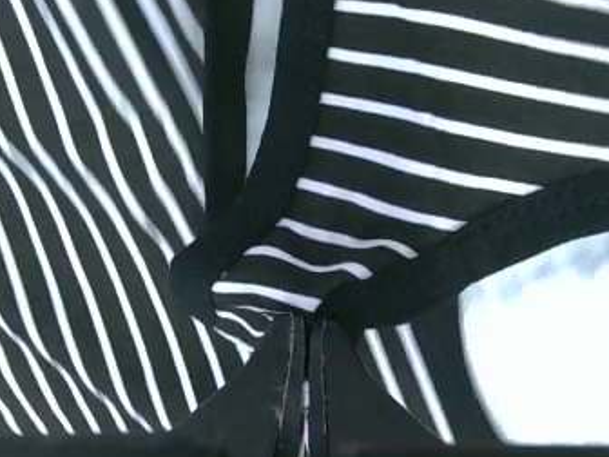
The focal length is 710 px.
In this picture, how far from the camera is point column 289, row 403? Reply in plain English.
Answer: I'd say 9.5 cm.
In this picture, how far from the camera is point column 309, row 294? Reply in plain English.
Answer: I'd say 19.4 cm.
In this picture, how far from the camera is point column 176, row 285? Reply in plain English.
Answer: I'd say 20.8 cm.
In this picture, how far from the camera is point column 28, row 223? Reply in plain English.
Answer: I'd say 21.5 cm.
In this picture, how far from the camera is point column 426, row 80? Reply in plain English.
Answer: I'd say 17.2 cm.
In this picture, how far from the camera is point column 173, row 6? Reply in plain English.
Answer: I'd say 18.3 cm.
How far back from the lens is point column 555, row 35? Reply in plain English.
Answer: I'd say 16.0 cm.
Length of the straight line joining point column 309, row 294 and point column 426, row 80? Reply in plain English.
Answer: They're about 6.5 cm apart.
